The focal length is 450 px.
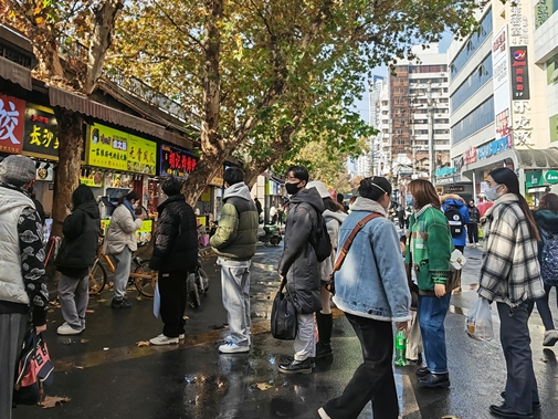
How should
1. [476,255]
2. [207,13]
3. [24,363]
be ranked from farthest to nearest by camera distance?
[476,255], [207,13], [24,363]

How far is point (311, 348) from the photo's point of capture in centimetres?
448

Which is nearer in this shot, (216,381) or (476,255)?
(216,381)

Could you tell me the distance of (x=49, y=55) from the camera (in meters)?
7.45

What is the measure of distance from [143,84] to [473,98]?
117ft

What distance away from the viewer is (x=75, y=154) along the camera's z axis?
7.96 m

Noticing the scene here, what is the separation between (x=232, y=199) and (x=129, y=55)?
838cm

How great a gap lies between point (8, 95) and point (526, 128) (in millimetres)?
29687

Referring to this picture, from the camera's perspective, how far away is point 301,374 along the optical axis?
450 centimetres

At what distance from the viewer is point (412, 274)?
4.40 metres

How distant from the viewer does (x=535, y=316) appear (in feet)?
24.5

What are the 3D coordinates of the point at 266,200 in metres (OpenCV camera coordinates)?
(-0.92, -0.65, 31.44)

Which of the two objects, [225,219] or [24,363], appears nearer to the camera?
[24,363]

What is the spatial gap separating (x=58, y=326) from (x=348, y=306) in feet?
14.3

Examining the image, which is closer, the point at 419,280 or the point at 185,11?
the point at 419,280

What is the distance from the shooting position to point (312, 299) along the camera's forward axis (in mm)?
4341

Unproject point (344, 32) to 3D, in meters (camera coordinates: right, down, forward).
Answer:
(1.69, -4.66, 11.84)

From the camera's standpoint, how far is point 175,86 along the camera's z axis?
14.0 m

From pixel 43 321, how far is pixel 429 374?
3.38 m

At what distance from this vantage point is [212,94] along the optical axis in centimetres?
1034

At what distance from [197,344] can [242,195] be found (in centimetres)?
186

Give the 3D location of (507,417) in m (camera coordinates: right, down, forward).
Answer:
(1.76, 1.60, 3.74)

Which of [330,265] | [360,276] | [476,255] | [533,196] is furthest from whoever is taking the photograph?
[533,196]
